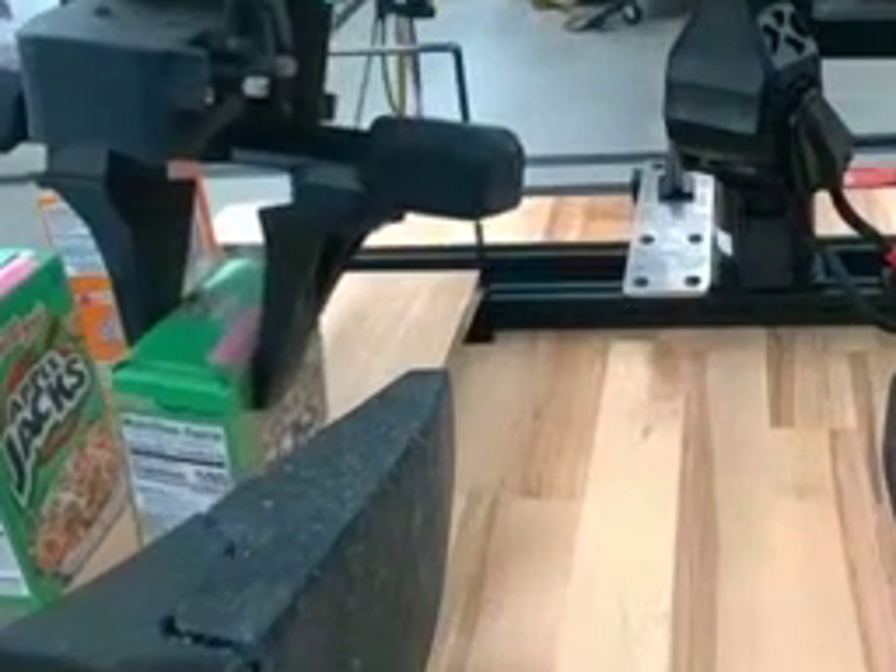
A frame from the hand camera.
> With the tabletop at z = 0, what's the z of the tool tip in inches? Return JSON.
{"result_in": 11.5}
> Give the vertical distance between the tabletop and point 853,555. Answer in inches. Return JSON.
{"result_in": 0.0}
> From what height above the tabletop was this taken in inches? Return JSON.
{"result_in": 14.2}
